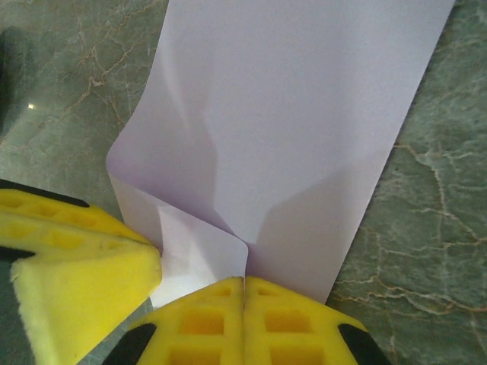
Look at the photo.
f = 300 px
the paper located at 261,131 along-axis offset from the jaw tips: 0.021 metres
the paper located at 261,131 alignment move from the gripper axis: 0.004 metres to the right, then 0.046 metres up
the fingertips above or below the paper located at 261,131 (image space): below
